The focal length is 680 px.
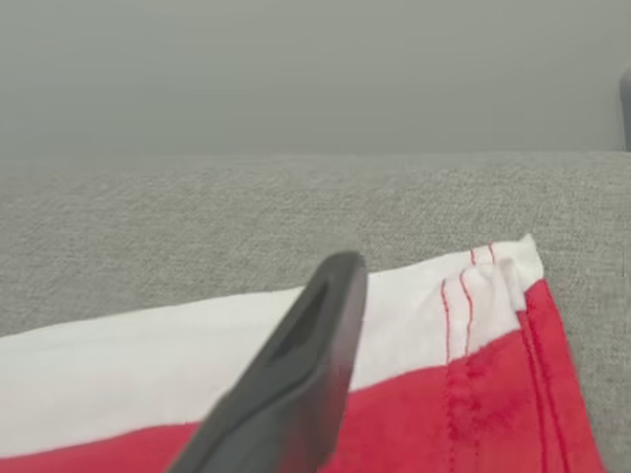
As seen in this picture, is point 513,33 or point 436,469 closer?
point 436,469

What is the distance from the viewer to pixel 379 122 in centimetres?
56.8

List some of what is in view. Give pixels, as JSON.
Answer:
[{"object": "shorts", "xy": [28, 431]}]

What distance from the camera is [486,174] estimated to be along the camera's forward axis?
219mm

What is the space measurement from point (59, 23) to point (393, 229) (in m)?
0.532

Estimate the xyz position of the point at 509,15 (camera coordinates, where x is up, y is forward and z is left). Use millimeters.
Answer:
(153, 447, -131)

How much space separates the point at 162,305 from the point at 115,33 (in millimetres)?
469

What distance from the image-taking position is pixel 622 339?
0.144m

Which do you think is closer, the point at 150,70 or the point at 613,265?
the point at 613,265

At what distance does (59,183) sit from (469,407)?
0.754 feet

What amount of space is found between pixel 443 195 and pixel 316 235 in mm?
42

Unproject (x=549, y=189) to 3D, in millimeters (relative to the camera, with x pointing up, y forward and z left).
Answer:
(14, 199, -71)

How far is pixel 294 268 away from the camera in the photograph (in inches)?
8.19

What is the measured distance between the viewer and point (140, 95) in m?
0.671

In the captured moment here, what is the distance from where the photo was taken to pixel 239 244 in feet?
0.751

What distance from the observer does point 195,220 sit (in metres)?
0.251

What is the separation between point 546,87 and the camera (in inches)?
18.62

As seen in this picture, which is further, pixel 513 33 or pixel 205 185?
pixel 513 33
